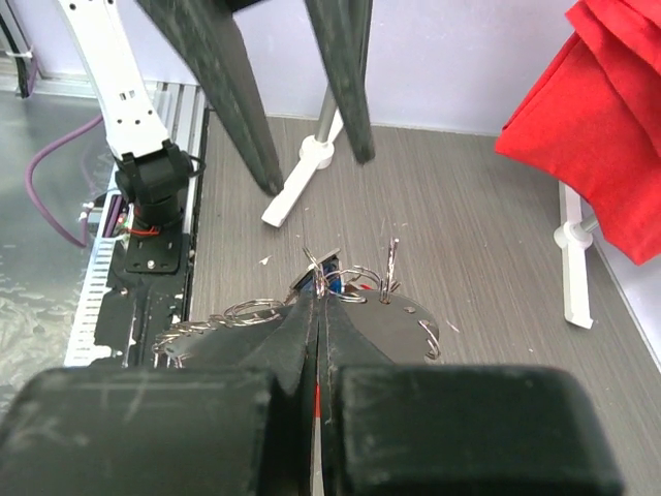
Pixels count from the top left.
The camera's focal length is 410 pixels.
Check if the surface at [74, 206] is closer to camera than the surface at [98, 111].
yes
I want the one farther from the camera, the surface at [628, 151] or the surface at [547, 281].
Between the surface at [628, 151] and the surface at [547, 281], the greater distance from the camera belongs to the surface at [547, 281].
Based on this photo, what's the distance between the surface at [98, 111] and the surface at [547, 281]?
A string stretched from the surface at [98, 111] to the surface at [547, 281] would measure 0.819 metres.
